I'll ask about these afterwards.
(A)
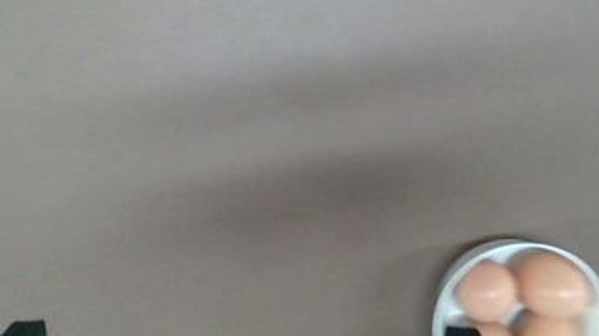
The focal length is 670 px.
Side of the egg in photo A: right.
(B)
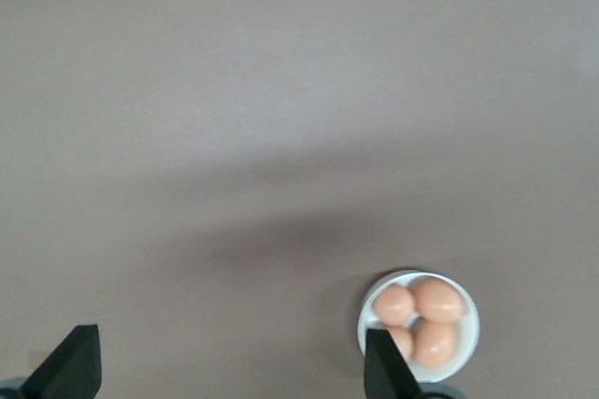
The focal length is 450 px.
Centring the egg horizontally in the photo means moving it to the left.
